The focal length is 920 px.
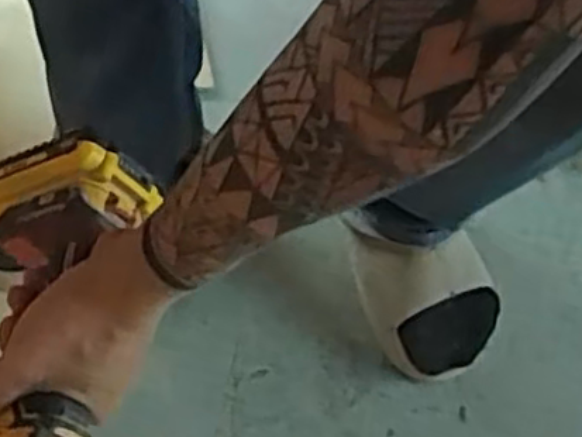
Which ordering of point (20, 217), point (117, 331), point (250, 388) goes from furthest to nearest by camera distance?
point (250, 388)
point (20, 217)
point (117, 331)

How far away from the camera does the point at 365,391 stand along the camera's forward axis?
3.014 ft

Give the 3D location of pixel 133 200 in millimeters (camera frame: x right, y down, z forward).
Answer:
(-99, -11, 571)

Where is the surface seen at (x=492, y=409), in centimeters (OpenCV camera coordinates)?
(19.3, 18.4, 94.4)

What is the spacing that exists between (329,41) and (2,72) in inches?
29.84

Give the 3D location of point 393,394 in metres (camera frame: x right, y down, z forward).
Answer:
(0.098, 0.170, 0.935)

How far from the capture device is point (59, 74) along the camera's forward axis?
0.731m

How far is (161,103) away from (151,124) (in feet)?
0.065

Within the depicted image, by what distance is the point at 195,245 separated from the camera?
0.447 m

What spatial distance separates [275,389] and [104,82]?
360 millimetres

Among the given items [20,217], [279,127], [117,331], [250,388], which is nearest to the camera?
[279,127]

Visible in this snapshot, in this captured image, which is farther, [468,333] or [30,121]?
[30,121]

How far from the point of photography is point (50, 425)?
0.472 metres

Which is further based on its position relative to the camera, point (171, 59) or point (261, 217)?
point (171, 59)

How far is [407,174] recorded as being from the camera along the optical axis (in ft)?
1.274

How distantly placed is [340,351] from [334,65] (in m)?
0.583

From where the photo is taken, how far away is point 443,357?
926mm

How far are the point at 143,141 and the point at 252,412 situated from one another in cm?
29.7

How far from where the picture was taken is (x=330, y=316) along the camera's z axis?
0.941 m

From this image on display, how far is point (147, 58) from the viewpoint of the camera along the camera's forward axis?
723mm

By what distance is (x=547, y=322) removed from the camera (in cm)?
100.6

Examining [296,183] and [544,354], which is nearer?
[296,183]

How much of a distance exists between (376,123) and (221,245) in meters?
0.115
